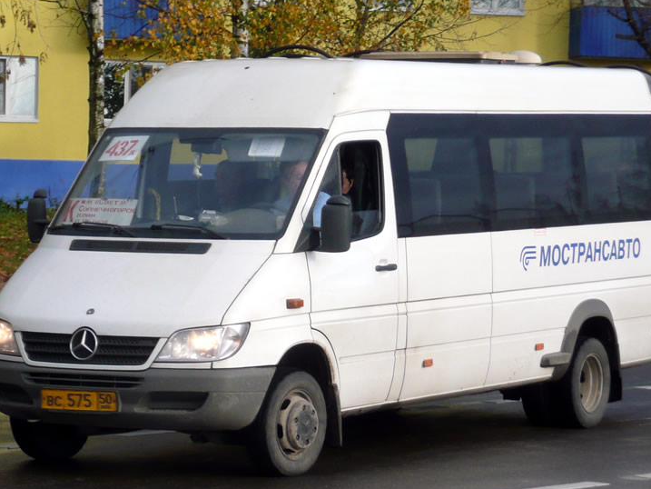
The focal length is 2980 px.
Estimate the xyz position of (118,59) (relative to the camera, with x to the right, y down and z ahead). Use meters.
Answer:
(-4.39, -3.92, 63.25)

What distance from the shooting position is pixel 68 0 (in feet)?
215

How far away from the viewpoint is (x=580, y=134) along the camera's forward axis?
21.7 m

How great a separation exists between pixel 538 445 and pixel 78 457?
123 inches

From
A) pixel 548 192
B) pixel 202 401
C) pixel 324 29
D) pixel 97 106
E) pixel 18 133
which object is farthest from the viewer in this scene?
pixel 18 133

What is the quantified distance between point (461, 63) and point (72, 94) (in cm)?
4579

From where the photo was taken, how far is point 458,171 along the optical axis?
19.6m

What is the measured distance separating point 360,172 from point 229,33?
21.5m

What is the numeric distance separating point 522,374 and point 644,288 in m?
2.61

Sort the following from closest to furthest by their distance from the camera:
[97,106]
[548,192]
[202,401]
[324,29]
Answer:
[202,401] < [548,192] < [324,29] < [97,106]

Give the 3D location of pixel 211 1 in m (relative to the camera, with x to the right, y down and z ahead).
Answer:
(-1.51, -3.21, 39.38)

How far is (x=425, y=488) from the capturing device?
16441 mm

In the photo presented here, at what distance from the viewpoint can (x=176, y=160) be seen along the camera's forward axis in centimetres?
1826

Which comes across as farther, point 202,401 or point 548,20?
point 548,20

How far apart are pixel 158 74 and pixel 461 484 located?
13.7ft

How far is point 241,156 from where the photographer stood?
1789cm

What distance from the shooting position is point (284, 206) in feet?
56.8

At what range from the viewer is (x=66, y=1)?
214 feet

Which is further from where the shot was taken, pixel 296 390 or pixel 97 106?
pixel 97 106

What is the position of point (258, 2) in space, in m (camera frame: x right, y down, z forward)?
(-1.03, -3.70, 45.53)

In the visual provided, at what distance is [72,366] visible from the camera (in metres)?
16.5

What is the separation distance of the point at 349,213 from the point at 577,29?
55678 millimetres

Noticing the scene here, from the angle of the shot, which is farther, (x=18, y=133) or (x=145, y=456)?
(x=18, y=133)
